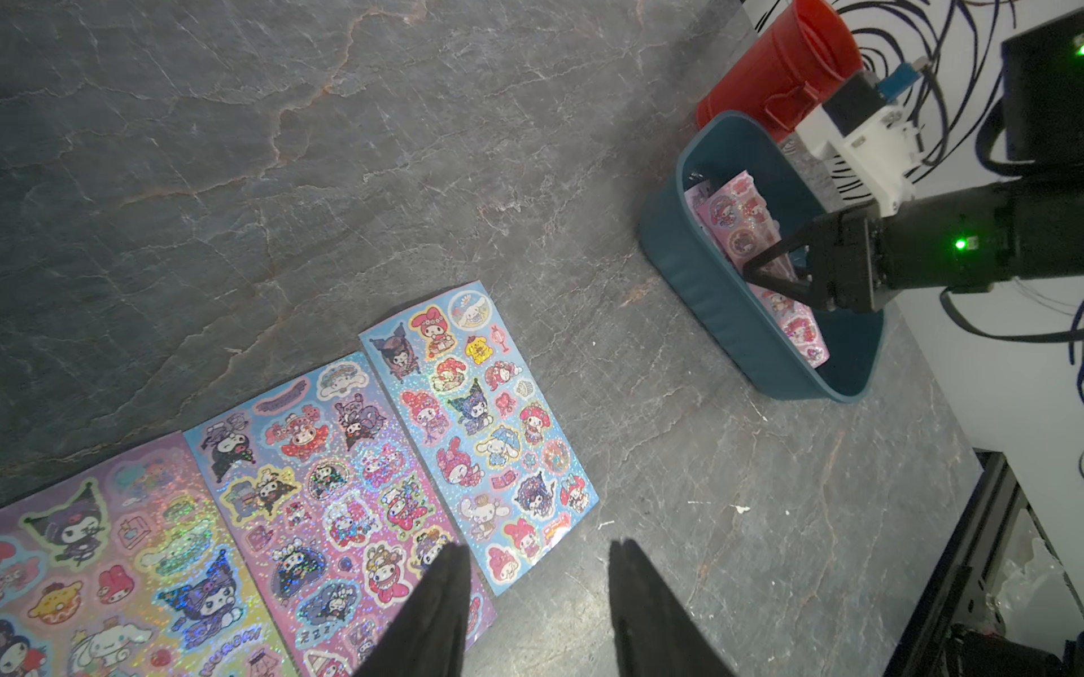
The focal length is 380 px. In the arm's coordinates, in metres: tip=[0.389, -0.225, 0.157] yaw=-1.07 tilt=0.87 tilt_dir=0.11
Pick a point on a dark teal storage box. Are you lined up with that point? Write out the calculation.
Dark teal storage box: at (703, 281)
Where the gripper would land if lowered vertically: (435, 511)
Offset right in the picture ≈ 0.196 m
Offset up in the picture ≈ 0.158 m
Picture right, in the arm's axes = (cos(yaw), sin(yaw)) = (cos(-1.07), sin(-1.07)) = (0.480, -0.877)
Picture up, in the arm's axes = (-sin(yaw), cos(yaw)) = (0.877, 0.480)
Move = offset right × picture right + offset up × picture up = 0.196 × (0.480, -0.877) + 0.158 × (0.877, 0.480) = (0.233, -0.096) m
New position = tip + move = (0.389, -0.225) + (0.233, -0.096) = (0.622, -0.321) m
Length of the move = √(0.233² + (-0.096)²) = 0.252 m
Lined up (within 0.02 m)? 0.252 ≥ 0.02, so no
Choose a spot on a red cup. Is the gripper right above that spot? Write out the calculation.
Red cup: at (786, 70)
Where the gripper would land if lowered vertically: (435, 511)
Offset right in the picture ≈ 0.269 m
Offset up in the picture ≈ 0.344 m
Picture right, in the arm's axes = (cos(yaw), sin(yaw)) = (cos(-1.07), sin(-1.07)) = (0.480, -0.877)
Picture up, in the arm's axes = (-sin(yaw), cos(yaw)) = (0.877, 0.480)
Move = offset right × picture right + offset up × picture up = 0.269 × (0.480, -0.877) + 0.344 × (0.877, 0.480) = (0.431, -0.071) m
New position = tip + move = (0.389, -0.225) + (0.431, -0.071) = (0.820, -0.296) m
Length of the move = √(0.431² + (-0.071)²) = 0.437 m
Lined up (within 0.02 m)? 0.437 ≥ 0.02, so no
